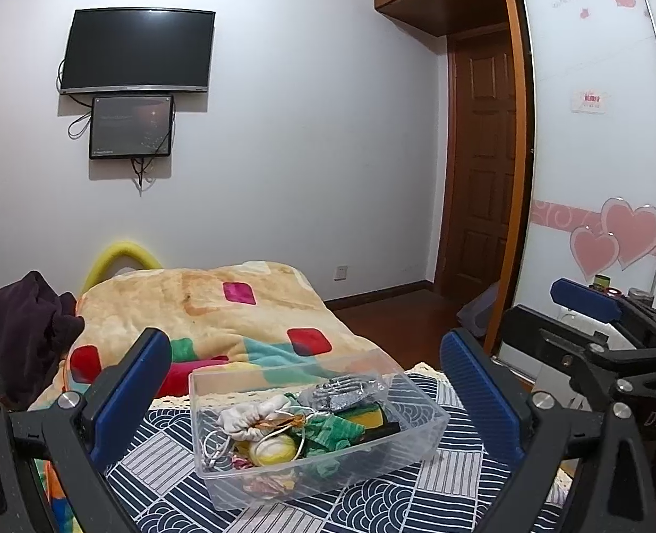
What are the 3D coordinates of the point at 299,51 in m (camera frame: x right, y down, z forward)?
(-0.141, -1.179, 1.516)

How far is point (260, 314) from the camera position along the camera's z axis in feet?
2.587

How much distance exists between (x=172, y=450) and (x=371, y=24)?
7.570 ft

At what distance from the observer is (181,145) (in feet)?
4.463

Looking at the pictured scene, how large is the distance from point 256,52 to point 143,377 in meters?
1.762

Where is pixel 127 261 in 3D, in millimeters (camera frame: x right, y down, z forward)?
(-955, -9, 1353)

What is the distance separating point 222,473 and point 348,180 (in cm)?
184.7

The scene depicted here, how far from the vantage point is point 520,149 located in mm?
1135

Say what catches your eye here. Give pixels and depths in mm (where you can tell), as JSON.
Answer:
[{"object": "clear plastic bin", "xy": [418, 432]}, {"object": "fleece blanket", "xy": [211, 315], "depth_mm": 744}]

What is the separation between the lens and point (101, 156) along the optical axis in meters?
1.113

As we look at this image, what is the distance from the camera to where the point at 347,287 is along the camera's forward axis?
85.50 inches

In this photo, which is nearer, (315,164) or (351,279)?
(315,164)

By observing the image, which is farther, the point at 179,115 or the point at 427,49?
the point at 427,49

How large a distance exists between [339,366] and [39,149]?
5.130 ft

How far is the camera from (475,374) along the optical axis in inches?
3.82

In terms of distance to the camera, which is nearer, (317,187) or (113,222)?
(113,222)

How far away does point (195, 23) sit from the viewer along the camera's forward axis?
1.129 metres

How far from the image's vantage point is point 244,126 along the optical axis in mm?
1496
